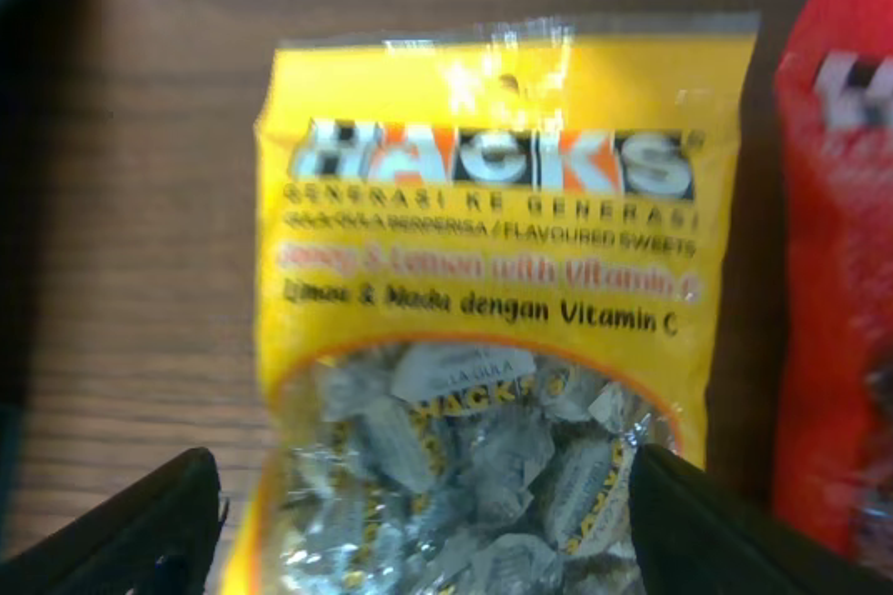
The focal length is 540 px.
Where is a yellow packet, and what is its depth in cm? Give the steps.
Position in the image: (497, 160)
Edges: (260, 288), (715, 321)
Span in the image = sqrt((715 - 260)**2 + (321 - 288)**2) = 456 px
True span ~ 9.7 cm
Depth = focal length * true span / span in the image = 540 * 9.7 / 456 = 11.5 cm
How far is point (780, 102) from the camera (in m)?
0.117
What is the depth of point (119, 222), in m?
0.160
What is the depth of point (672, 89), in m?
0.122
